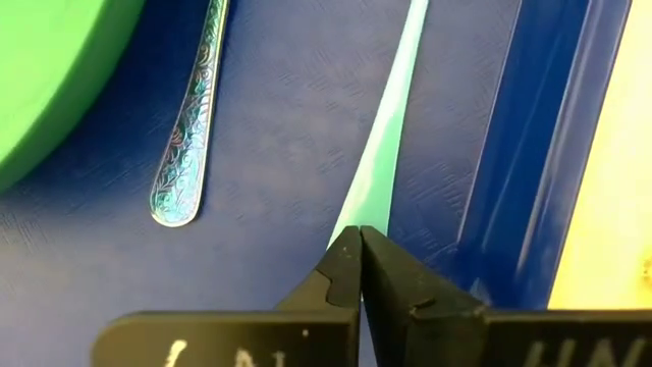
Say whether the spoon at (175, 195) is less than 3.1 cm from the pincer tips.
No.
